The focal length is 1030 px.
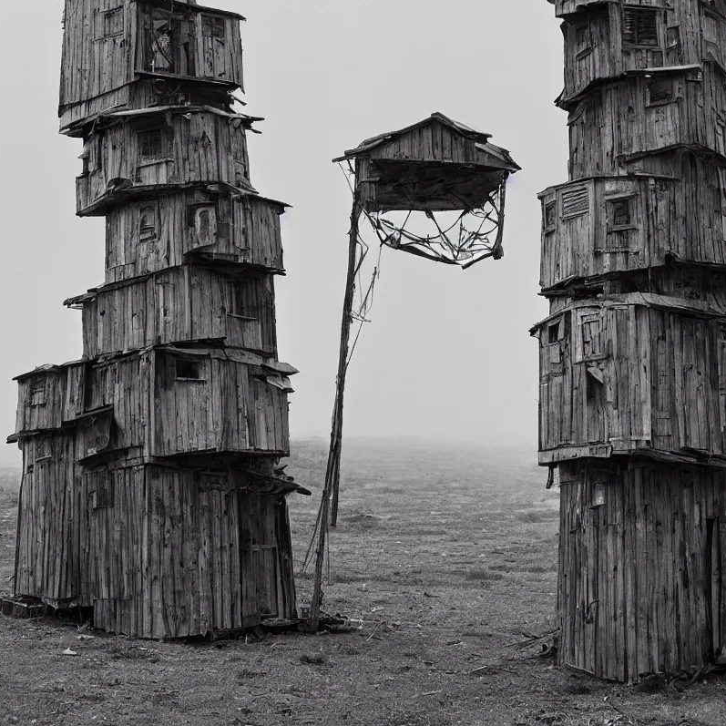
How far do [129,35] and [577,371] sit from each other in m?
16.6

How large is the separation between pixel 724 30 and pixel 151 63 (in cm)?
1577

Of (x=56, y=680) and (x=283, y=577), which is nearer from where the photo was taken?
(x=56, y=680)

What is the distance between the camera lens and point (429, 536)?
4923cm

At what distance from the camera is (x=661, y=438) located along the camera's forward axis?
70.1ft

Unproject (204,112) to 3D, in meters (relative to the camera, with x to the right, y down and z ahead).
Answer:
(-4.45, -7.04, 29.09)

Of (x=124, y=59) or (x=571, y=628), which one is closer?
(x=571, y=628)

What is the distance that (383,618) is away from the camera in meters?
29.8

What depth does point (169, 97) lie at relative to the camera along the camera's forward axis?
2988 cm

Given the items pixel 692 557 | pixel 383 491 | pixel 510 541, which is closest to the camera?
pixel 692 557

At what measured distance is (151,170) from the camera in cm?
2893

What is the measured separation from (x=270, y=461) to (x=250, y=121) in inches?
389

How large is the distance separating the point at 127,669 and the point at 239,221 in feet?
39.8

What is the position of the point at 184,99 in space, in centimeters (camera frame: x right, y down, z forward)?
(-513, -757, 2979)

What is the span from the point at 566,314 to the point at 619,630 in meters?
6.91

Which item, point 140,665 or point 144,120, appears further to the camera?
point 144,120

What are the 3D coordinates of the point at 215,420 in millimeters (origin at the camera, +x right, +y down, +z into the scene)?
(-3891, 1516, 27339)

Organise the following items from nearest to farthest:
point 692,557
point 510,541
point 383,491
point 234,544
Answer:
point 692,557
point 234,544
point 510,541
point 383,491

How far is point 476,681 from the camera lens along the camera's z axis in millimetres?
22643

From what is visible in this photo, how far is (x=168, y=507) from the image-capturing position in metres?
27.4

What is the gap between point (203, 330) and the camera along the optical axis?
27979 mm

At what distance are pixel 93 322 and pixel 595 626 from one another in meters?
16.9

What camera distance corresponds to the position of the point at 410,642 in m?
26.8
